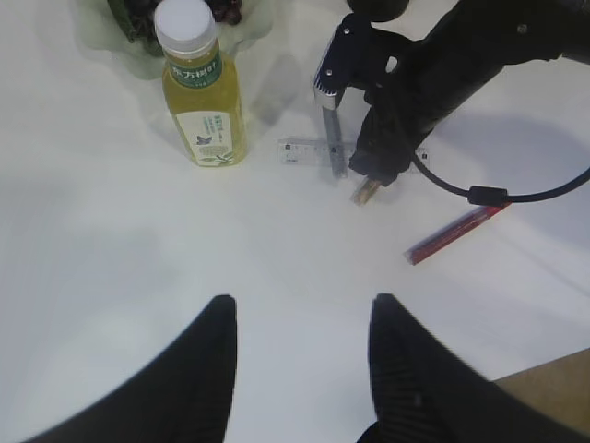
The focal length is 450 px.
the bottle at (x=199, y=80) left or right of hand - left
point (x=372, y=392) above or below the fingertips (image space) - below
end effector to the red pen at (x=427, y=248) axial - 32 cm
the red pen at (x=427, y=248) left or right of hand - right
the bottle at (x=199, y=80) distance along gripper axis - 26 cm
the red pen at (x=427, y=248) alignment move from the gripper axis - 13 cm right / 14 cm down
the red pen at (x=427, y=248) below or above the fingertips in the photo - above
